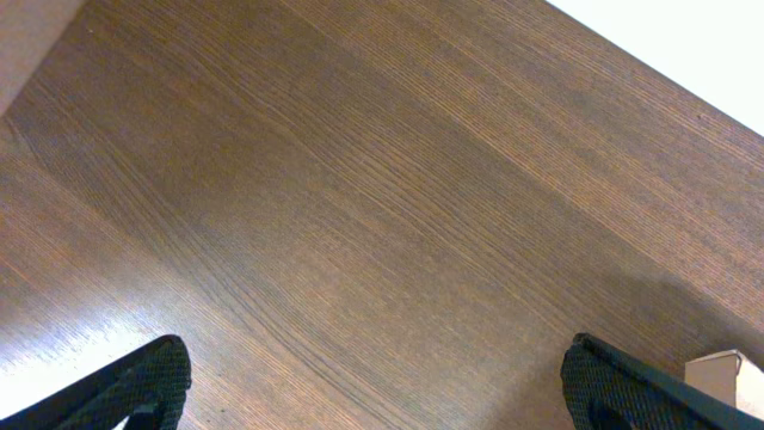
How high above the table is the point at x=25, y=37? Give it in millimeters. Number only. 21
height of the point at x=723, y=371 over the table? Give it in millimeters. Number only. 31
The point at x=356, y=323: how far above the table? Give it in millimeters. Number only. 0
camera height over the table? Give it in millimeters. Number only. 368
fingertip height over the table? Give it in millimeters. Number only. 271
